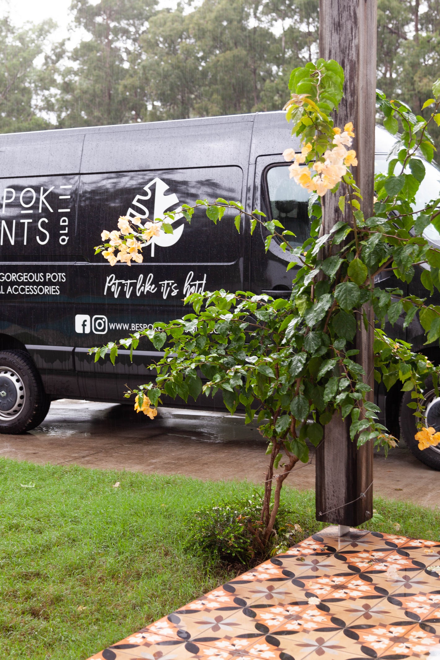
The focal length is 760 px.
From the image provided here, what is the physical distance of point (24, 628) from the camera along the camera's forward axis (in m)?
2.99

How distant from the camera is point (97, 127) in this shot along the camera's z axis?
699cm

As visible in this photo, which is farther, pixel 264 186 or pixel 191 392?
pixel 264 186

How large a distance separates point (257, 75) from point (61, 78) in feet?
31.6

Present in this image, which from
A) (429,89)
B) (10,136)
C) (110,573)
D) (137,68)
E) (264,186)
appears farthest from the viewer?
(137,68)

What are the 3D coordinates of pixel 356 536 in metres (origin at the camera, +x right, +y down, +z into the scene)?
(0.64, 0.97, 3.57)

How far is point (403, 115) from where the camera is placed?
3207 millimetres

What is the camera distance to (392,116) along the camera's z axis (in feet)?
10.8

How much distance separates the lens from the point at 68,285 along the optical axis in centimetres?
696

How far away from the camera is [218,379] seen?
3273mm

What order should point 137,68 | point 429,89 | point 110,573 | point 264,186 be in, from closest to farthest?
point 110,573, point 264,186, point 429,89, point 137,68

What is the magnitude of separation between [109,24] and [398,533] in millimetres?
31215

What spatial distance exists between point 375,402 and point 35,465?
2.64 meters

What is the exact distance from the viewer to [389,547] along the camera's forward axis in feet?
11.1

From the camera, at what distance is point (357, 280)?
9.89ft

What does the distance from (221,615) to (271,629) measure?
0.65ft

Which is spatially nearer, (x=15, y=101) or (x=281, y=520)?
(x=281, y=520)

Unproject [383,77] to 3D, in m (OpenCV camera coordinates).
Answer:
(4.97, -7.65, 23.11)

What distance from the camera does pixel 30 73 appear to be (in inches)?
1265

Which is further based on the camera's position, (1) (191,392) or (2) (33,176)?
(2) (33,176)

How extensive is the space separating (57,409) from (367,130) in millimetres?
6620

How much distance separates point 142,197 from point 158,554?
3.72m

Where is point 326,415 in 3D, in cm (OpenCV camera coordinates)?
(46, 37, 333)
